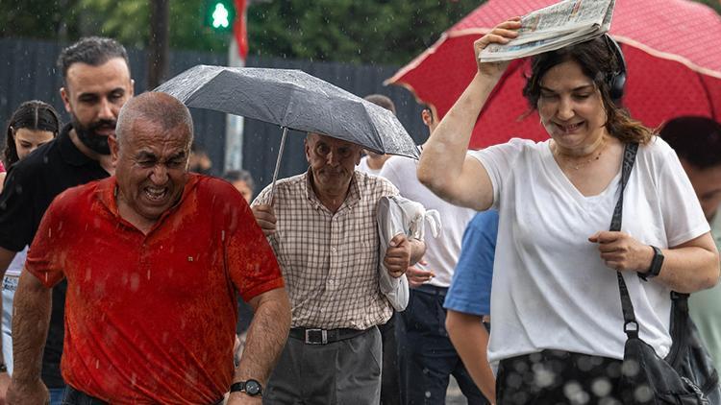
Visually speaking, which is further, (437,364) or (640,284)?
(437,364)

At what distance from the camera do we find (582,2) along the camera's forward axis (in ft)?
21.3

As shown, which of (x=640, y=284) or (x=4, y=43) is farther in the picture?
(x=4, y=43)

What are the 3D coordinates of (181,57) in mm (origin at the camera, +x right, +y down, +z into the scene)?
(-2806, -2280, 31773)

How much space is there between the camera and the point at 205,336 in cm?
722

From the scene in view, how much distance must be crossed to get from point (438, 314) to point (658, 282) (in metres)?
5.92

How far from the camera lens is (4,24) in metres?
45.6

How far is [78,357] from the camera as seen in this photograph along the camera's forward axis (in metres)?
7.29

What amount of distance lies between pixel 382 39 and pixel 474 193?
4049 cm

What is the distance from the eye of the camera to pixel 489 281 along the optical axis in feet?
27.7

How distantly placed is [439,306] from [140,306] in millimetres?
5476

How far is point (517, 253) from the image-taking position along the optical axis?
670 cm

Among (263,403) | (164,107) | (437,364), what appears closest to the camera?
(164,107)

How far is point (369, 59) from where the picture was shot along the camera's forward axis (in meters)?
46.8

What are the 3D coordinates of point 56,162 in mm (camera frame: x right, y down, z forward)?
(-1360, -178, 9075)

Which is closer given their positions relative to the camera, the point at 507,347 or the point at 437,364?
the point at 507,347

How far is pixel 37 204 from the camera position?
8.89 m

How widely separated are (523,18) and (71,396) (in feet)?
7.05

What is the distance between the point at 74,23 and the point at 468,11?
8990mm

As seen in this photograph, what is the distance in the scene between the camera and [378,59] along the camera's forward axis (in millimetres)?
46804

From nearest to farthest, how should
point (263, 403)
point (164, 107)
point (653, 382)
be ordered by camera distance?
point (653, 382)
point (164, 107)
point (263, 403)

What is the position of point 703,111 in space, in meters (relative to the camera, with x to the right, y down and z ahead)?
(1.34, -0.35, 7.92)

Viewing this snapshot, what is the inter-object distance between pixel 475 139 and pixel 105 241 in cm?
172
